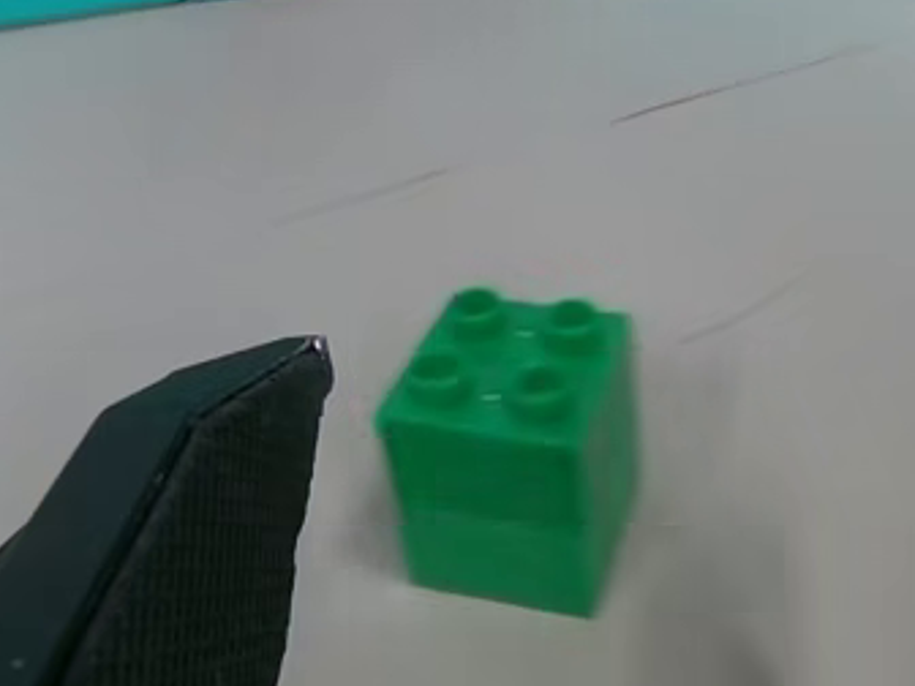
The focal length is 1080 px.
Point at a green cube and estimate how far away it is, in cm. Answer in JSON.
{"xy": [507, 445], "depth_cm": 15.2}
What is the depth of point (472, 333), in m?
0.168
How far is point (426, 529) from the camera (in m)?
0.166
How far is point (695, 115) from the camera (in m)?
0.309
